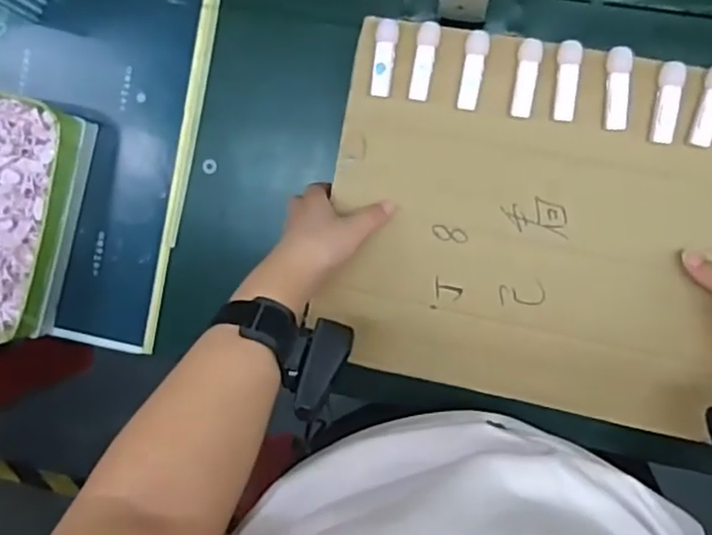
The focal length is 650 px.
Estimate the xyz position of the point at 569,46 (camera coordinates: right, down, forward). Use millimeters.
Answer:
(172, -181, 521)

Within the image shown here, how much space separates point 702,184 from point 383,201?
0.257 m

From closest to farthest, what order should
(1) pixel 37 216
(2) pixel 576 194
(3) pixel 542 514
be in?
(3) pixel 542 514 → (2) pixel 576 194 → (1) pixel 37 216

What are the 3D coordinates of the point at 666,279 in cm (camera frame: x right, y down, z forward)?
(25.2, 0.8, 54.5)

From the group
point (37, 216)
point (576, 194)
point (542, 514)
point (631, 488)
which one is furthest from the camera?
point (37, 216)

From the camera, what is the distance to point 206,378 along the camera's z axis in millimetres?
418

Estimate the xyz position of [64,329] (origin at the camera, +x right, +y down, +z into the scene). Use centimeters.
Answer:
(-30.8, 6.3, 67.5)

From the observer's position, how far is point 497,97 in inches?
21.15

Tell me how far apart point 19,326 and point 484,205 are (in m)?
0.460

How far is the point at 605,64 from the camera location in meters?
0.525

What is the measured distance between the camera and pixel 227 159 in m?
0.644

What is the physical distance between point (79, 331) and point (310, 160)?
304 mm

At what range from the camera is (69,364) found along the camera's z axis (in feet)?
4.420

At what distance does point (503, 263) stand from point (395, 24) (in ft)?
0.728

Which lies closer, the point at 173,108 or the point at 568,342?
the point at 568,342

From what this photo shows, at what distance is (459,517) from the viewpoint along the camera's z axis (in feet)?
0.975

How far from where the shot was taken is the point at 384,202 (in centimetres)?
56.1

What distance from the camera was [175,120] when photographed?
645mm

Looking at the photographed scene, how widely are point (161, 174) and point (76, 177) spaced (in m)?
0.083

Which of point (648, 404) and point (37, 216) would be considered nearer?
point (648, 404)

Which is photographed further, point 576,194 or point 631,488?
point 576,194

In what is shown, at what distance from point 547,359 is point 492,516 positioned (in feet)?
0.907

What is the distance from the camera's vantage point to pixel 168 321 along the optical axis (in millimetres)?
674
